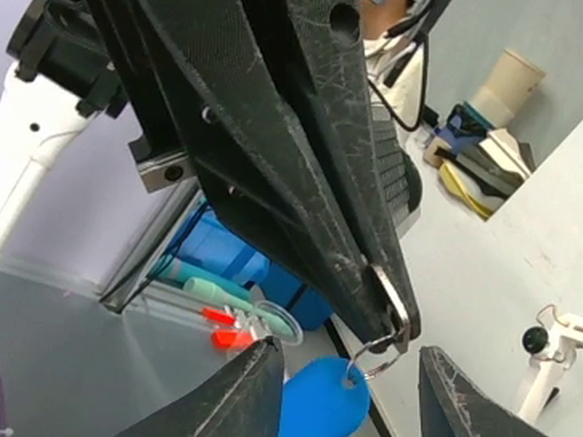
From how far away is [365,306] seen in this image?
6.11 inches

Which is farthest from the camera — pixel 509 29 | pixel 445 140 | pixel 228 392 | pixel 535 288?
pixel 509 29

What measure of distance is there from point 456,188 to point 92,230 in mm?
2172

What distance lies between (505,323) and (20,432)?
81.34 inches

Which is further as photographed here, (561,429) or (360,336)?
(561,429)

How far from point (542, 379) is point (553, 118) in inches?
89.84

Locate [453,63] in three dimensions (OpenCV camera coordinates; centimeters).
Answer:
(88.7, -84.0, 344.8)

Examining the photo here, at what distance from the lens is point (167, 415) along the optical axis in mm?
99

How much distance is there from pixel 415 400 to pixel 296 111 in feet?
8.38

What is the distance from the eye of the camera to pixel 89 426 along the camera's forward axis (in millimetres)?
683

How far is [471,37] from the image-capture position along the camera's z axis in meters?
3.44

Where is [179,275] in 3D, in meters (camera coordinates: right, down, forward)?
(-0.178, 0.094, 1.042)

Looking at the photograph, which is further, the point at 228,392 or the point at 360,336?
the point at 360,336

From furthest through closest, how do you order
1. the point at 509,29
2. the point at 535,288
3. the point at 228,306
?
the point at 509,29
the point at 535,288
the point at 228,306

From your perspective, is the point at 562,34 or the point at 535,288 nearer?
the point at 535,288

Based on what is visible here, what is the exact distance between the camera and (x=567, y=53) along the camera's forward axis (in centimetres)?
293.9

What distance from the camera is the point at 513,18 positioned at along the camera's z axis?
3.27 metres

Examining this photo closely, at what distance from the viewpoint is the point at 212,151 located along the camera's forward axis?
0.18 metres

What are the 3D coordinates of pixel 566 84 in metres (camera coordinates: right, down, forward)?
(1.281, -0.628, 2.880)

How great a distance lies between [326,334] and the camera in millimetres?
3013

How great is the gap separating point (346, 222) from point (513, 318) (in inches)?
93.74

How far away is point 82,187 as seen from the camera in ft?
2.64

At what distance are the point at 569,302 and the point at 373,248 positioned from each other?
7.530 ft
